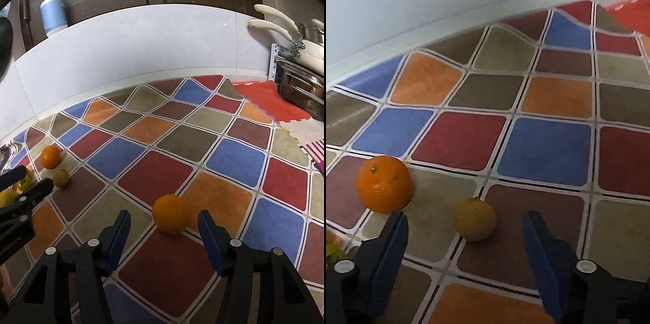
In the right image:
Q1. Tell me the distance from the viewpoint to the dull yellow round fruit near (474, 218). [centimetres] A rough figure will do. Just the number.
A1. 15

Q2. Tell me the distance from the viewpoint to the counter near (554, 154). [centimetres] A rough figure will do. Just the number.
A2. 20

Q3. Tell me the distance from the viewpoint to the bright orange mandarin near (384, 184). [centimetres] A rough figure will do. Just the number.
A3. 17

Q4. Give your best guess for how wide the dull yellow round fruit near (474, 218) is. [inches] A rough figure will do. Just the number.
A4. 1

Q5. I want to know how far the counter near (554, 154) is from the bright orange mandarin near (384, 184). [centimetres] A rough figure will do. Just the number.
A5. 13

